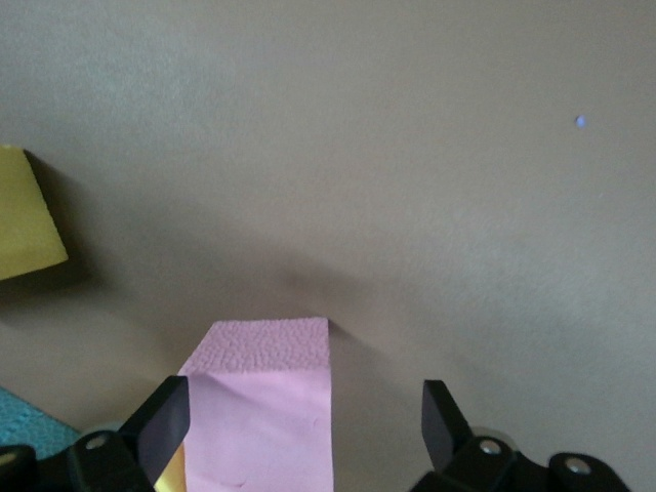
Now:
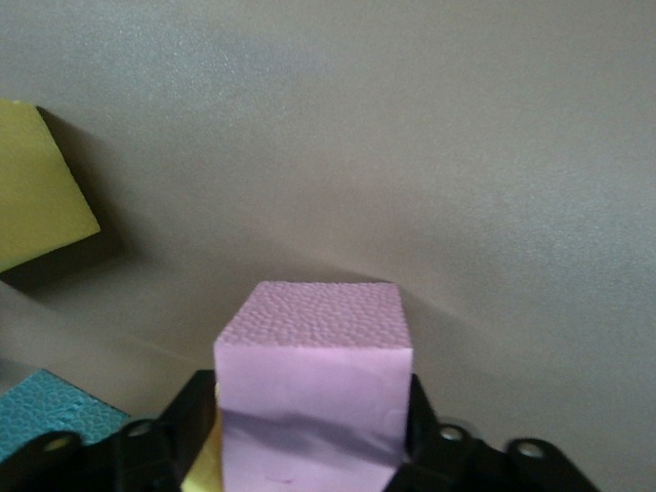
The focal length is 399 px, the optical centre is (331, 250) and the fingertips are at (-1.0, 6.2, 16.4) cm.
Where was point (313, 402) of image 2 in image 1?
[254, 415]
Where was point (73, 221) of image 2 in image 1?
[44, 250]
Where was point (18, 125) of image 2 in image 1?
[8, 167]
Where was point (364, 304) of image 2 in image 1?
[299, 336]
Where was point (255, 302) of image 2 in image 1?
[210, 340]
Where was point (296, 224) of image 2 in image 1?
[242, 267]
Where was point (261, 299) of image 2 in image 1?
[215, 337]
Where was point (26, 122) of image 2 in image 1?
[14, 164]
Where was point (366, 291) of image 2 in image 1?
[302, 325]
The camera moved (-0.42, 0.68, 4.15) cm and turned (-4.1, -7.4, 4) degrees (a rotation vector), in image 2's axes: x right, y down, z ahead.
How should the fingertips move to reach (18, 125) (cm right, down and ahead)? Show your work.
Match in image 1: (8, 167)
Lens distortion: small
Without the rotation = (8, 167) rotated by (4.1, 7.4, -4) degrees = (76, 165)
Disparity in x = 76 − 18 = 58 px
Pixels from centre = 76 − 331 = -255 px
Depth = (focal length × move right − pixels from centre × move ahead) / disparity = (399 × (-0.42) − (-255) × 4.15) / 58 = (-167.58 − (-1058.25)) / 58 = 890.67 / 58 = 15.4 cm
Right of the camera = (x − centre x) × depth / focal length = (18 − 331) × 15.4 / 399 = -12.1 cm
Down from the camera = (y − centre y) × depth / focal length = (125 − 250) × 15.4 / 399 = -4.8 cm
From the fingertips = (right, down, depth) − fingertips = (-12.1, -4.8, 15.4) − (-1.0, 6.2, 16.4) = (-11.1, -11.0, -1.0) cm
If I closed now, would that point be between the fingertips? no
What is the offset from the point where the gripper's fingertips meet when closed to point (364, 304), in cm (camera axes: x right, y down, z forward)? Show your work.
Match in image 1: (299, 336)
Lens distortion: small
Without the rotation = (299, 336) rotated by (4.1, 7.4, -4) degrees = (356, 307)
Disparity in x = 356 − 364 = -8 px, too small to triangulate
Estimated depth ≈ 14.6 cm
Right of the camera = (x − centre x) × depth / focal length = (364 − 331) × 14.6 / 399 = 1.2 cm
Down from the camera = (y − centre y) × depth / focal length = (304 − 250) × 14.6 / 399 = 2.0 cm
From the fingertips = (right, down, depth) − fingertips = (1.2, 2.0, 14.6) − (-1.0, 6.2, 16.4) = (2.2, -4.2, -1.8) cm
If I closed now, would that point be between the fingertips? no
